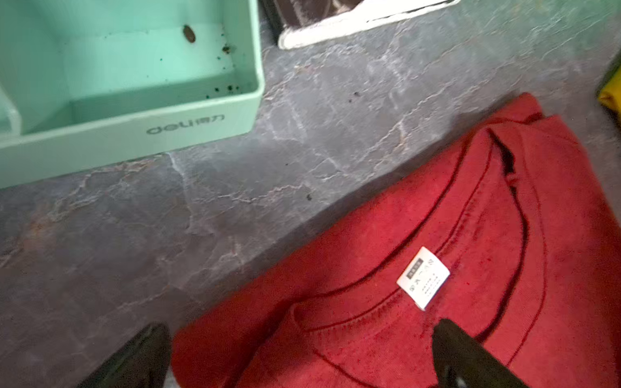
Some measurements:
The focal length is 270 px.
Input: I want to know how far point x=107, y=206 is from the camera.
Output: Approximately 124mm.
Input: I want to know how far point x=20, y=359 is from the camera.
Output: Approximately 110mm.
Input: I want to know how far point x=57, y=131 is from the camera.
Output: Approximately 87mm.
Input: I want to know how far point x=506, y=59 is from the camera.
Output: Approximately 218mm.
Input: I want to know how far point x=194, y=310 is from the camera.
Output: Approximately 131mm.
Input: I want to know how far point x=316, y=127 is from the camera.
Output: Approximately 161mm.
